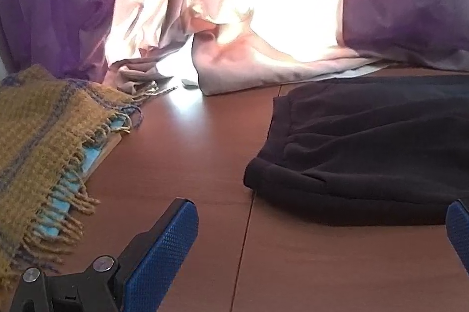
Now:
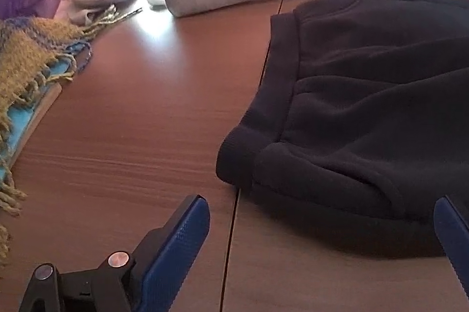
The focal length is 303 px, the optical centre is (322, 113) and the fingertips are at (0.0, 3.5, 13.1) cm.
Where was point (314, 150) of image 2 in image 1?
[296, 169]
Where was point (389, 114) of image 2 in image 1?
[340, 151]
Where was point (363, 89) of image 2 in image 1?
[326, 139]
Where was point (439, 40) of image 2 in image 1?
[381, 108]
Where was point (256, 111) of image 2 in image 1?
[265, 150]
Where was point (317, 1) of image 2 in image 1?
[303, 87]
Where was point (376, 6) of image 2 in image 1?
[341, 89]
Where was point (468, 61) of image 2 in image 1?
[398, 119]
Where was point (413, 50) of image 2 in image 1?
[362, 115]
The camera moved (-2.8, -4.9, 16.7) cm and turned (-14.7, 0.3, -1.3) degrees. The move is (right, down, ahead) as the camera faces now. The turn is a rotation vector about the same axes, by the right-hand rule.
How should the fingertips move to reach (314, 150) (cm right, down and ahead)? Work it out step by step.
Same point in image 1: (296, 169)
Lens distortion: small
With the camera's turn undone = (296, 169) rotated by (14.7, -0.3, 1.3) degrees = (294, 90)
Shift in y = 90 − 150 = -60 px
Pixels from centre = 90 − 113 = -23 px
Depth = (focal length × move down − pixels from centre × move ahead) ÷ shift = (303 × (-4.9) − (-23) × 16.7) ÷ (-60) = (-1484.7 − (-384.1)) ÷ (-60) = -1100.6 ÷ (-60) = 18.3 cm
Right of the camera = (x − centre x) × depth ÷ focal length = (314 − 322) × 18.3 ÷ 303 = -0.5 cm
Down from the camera = (y − centre y) × depth ÷ focal length = (150 − 113) × 18.3 ÷ 303 = 2.2 cm
From the fingertips = (right, down, depth) − fingertips = (-0.5, 2.2, 18.3) − (0.0, 3.5, 13.1) = (-0.5, -1.3, 5.2) cm
If I closed now, would that point be between the fingertips? no
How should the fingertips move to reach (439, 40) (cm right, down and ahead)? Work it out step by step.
Same point in image 1: (381, 108)
Lens distortion: too large to triangulate
Estimated depth ≈ 26.3 cm
Right of the camera ≈ 11.0 cm
Down from the camera ≈ -6.8 cm
From the fingertips = (right, down, depth) − fingertips = (11.0, -6.8, 26.3) − (0.0, 3.5, 13.1) = (11.0, -10.3, 13.2) cm
If I closed now, would that point be between the fingertips? no
